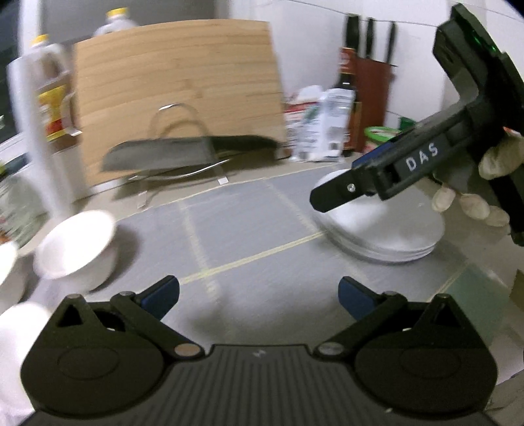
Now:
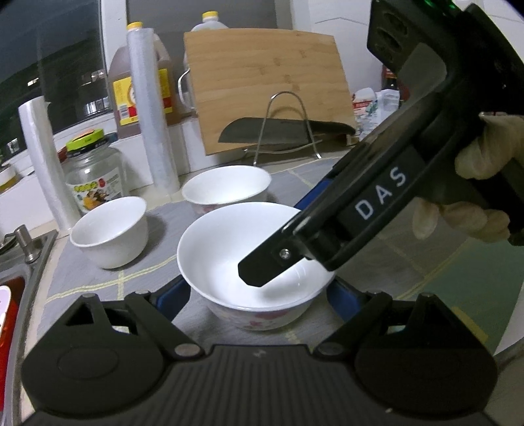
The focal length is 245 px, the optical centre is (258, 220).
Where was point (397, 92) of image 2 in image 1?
[350, 92]
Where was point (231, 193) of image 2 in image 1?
[94, 241]
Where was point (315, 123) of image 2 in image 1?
[221, 139]
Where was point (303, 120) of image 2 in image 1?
[202, 137]
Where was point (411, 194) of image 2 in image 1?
on the gripper
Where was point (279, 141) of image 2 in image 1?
[171, 165]
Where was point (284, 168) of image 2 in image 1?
[174, 198]
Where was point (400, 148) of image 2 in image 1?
on the gripper
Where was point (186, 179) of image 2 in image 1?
[86, 205]
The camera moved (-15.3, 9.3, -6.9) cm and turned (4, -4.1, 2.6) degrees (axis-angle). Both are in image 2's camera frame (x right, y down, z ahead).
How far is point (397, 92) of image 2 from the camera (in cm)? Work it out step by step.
In image 1: (350, 92)
Lens distortion: too large to triangulate
Depth: about 48.1 cm
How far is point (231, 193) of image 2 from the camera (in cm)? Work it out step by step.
In image 1: (94, 241)
Lens distortion: too large to triangulate
Depth: about 34.4 cm
